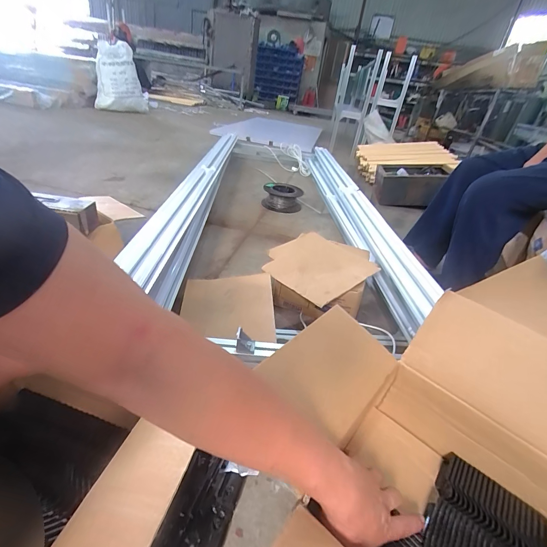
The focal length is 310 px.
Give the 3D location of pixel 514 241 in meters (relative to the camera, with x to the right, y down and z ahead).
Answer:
(0.903, -0.119, 1.170)

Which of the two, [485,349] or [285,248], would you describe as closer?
[485,349]

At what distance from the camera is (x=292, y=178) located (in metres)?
2.473

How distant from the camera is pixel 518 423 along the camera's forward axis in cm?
43.1

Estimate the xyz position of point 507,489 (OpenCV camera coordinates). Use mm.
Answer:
(351, 326, 469)

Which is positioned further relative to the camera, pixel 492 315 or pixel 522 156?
pixel 522 156

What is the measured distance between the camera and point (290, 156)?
2765 millimetres

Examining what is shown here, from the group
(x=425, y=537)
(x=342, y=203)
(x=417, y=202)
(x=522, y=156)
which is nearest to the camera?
(x=425, y=537)

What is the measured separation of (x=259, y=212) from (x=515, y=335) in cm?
149.2

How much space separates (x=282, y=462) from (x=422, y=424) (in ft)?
1.197

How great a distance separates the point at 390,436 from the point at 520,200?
0.760 metres

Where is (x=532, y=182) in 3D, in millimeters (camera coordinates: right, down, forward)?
(693, -242, 833)

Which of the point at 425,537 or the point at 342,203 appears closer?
the point at 425,537

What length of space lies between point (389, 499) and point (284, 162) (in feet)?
8.961

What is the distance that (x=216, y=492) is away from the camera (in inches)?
21.60

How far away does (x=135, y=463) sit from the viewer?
433 mm

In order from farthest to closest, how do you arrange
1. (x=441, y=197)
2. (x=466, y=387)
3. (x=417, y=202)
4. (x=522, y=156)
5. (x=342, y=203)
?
(x=417, y=202), (x=342, y=203), (x=441, y=197), (x=522, y=156), (x=466, y=387)

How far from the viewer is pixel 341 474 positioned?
0.315 m

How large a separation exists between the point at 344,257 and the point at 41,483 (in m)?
0.937

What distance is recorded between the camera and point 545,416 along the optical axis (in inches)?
16.27

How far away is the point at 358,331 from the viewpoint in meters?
0.510

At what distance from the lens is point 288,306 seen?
3.301ft

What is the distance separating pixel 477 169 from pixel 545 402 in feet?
3.307
